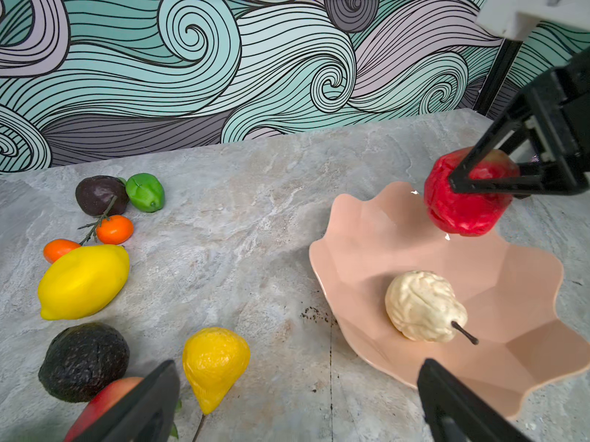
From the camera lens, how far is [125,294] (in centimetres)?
29.9

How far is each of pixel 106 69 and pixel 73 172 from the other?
0.188 meters

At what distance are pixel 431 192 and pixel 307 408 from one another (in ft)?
0.702

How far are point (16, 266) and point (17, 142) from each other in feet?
0.950

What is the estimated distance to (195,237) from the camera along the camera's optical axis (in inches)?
14.28

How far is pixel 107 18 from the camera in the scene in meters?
0.419

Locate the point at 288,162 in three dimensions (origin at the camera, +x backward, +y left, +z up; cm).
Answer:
(-50.4, 1.2, 10.8)

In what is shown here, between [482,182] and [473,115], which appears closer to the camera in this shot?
[482,182]

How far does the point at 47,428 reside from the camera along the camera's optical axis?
0.210 m

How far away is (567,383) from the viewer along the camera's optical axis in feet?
0.756

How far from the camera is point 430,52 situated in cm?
61.4

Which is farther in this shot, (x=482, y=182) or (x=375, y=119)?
(x=375, y=119)

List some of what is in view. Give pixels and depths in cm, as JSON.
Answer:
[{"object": "glossy red plastic apple", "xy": [458, 214], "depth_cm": 21.1}, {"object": "shallow salmon-pink scalloped bowl", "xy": [516, 275], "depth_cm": 26.2}]

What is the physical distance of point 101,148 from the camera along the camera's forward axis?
1.715 feet

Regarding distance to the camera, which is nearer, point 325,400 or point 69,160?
point 325,400

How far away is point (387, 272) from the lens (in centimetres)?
31.4

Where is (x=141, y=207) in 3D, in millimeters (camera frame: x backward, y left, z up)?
(-379, 231, 18)

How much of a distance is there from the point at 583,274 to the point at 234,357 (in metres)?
0.446
